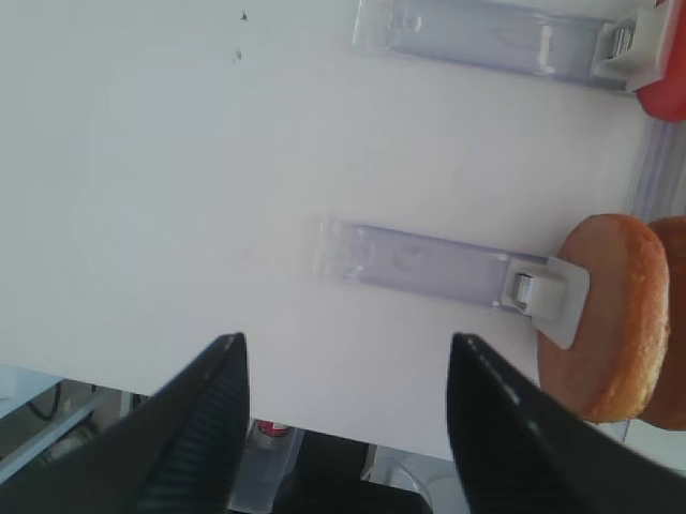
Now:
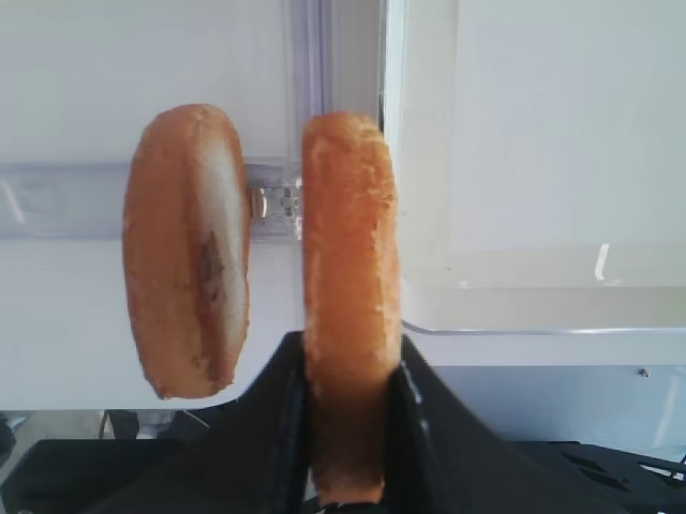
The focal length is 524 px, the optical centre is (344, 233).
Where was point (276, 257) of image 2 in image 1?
hidden
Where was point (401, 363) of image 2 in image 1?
on the gripper
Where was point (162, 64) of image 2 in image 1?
[540, 183]
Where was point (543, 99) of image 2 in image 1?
out of view
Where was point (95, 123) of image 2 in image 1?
[476, 214]
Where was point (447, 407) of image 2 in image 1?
on the gripper
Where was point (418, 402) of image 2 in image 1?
on the gripper
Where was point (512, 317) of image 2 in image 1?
out of view
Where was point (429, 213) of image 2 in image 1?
out of view
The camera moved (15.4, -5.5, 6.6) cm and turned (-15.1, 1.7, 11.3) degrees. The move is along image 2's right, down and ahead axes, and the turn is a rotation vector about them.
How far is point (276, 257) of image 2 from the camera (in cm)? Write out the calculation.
Match in image 1: hidden, so can't triangulate
Estimated depth ~ 23.8 cm
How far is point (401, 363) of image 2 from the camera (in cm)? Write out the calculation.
Match in image 1: it moves with the camera, so can't triangulate
Estimated depth ~ 9.9 cm
